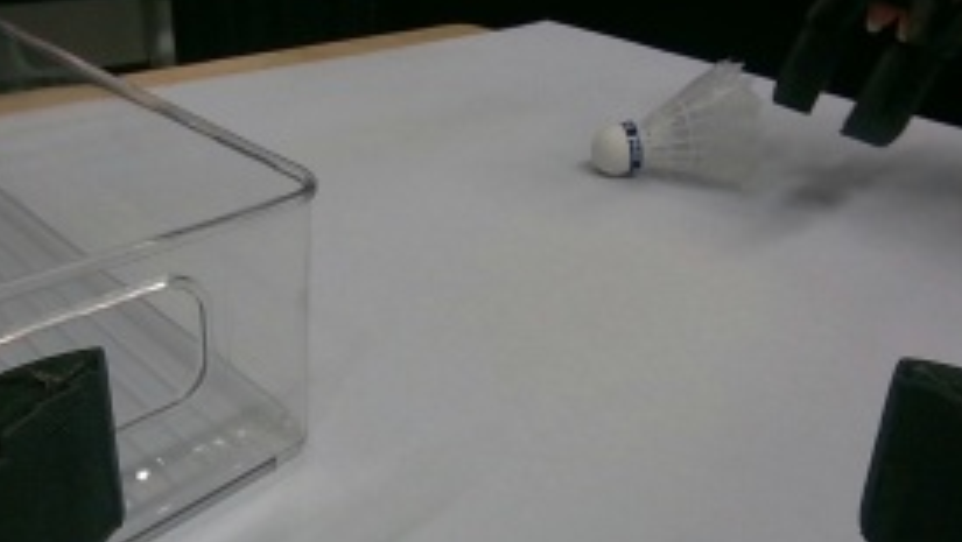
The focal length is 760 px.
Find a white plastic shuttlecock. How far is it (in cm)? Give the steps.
Position in the image: (694, 138)
Endpoints: (613, 124), (757, 124)
Size in the image = 757 − 613 = 144 px
Real size ≈ 7.7 cm
Depth = focal length × real size / size in the image = 760 × 7.7 / 144 = 40.6 cm
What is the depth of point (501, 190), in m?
0.37
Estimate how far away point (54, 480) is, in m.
0.07
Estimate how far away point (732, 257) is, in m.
0.34
